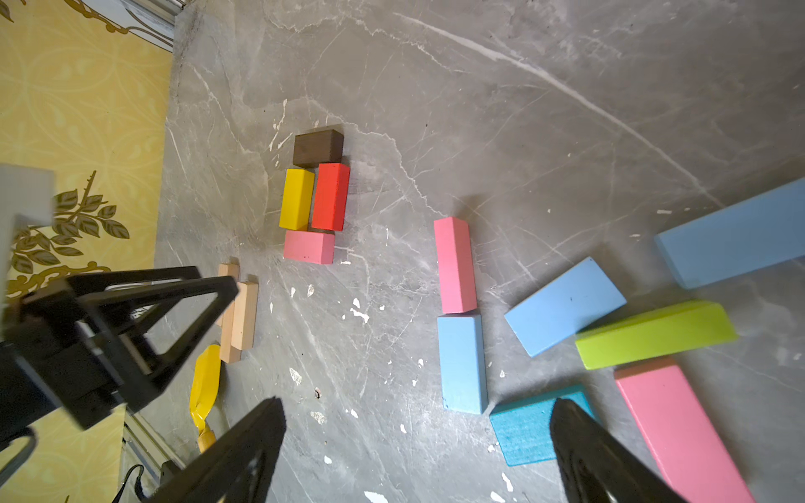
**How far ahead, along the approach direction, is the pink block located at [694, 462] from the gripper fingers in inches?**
0.7 in

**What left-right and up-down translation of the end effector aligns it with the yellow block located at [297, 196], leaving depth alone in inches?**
left: 4.7 in / up: 0.2 in

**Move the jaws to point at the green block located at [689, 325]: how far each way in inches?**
right: 4.9 in / up: 0.1 in

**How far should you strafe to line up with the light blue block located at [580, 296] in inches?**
right: 3.7 in

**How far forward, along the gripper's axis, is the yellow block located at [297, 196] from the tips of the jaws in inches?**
8.9 in

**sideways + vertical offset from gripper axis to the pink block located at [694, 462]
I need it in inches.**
right: 5.3 in / down: 2.2 in

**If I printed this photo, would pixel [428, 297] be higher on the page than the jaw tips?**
yes

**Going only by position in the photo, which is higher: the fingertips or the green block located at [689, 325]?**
the green block located at [689, 325]

